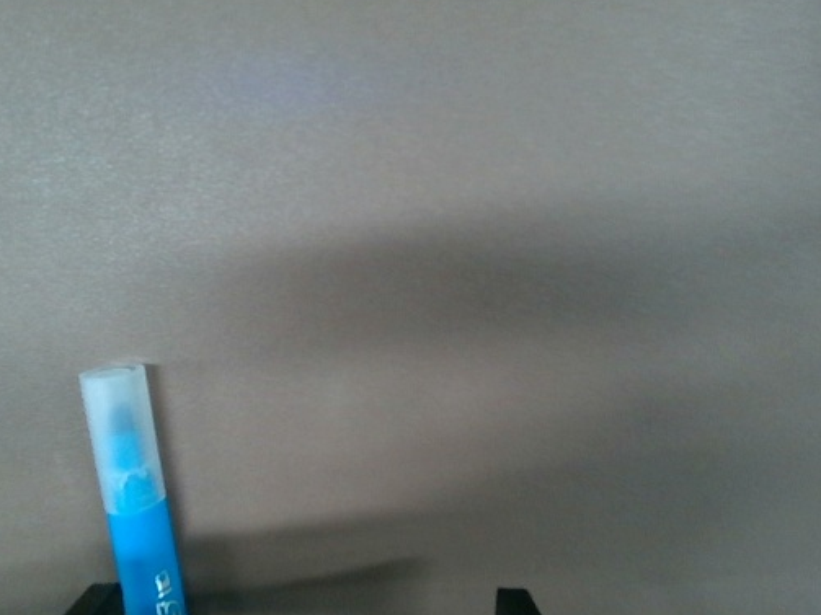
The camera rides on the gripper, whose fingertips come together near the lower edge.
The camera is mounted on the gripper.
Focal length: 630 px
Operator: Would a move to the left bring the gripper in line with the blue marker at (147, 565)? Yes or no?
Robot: Yes.
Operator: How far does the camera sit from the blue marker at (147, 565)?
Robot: 6.4 in.
